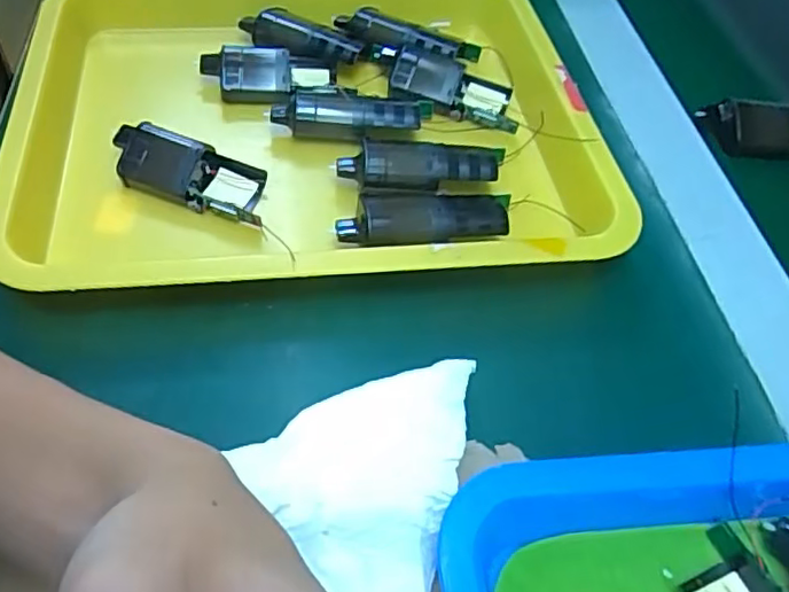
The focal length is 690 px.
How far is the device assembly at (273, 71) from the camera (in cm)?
43.7
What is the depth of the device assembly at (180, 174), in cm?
38.6
